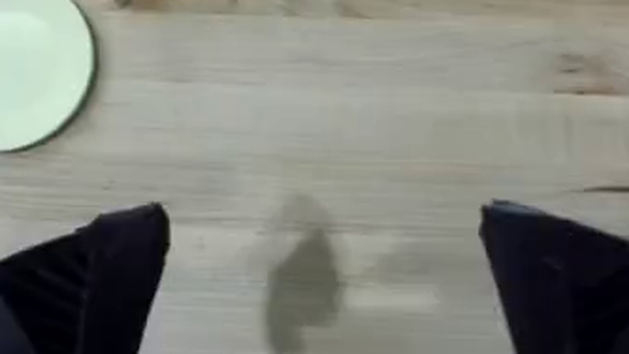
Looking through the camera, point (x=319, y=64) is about 0.43 metres away.
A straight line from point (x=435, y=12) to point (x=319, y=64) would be 0.08 metres long.
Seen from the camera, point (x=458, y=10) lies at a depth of 0.43 metres.
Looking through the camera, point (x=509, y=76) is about 0.43 metres away.
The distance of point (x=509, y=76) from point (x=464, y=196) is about 0.08 metres.
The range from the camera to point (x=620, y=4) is 0.43 metres.
